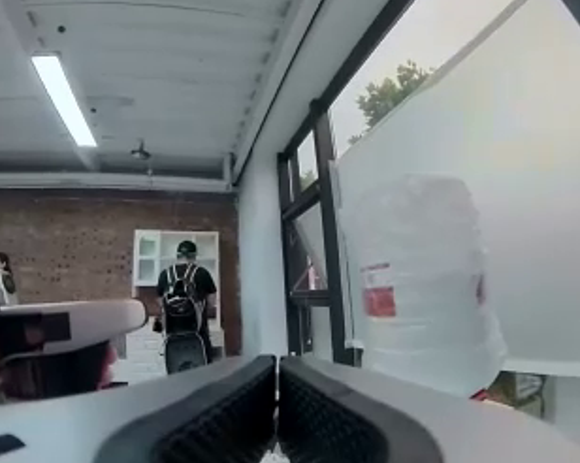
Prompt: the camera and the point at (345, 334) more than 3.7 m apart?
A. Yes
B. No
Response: B

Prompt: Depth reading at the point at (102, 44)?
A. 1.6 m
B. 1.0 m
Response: A

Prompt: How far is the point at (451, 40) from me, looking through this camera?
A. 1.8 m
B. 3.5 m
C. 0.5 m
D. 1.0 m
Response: D

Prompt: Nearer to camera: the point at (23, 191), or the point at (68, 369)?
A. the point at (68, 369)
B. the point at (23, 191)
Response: A

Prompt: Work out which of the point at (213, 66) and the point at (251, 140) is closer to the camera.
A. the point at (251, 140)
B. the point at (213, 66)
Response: B

